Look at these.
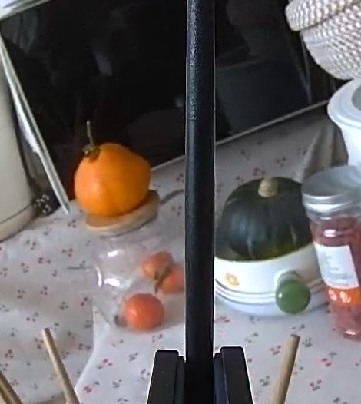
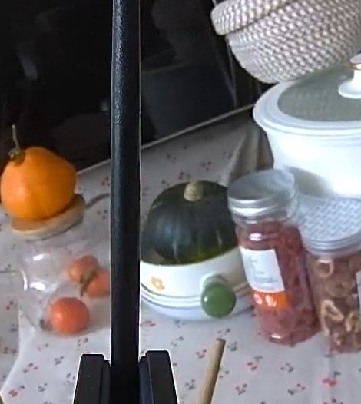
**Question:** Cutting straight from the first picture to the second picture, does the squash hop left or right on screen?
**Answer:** left

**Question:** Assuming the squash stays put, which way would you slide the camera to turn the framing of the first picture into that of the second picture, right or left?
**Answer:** right

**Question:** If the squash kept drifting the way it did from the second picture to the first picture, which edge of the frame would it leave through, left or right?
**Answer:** right

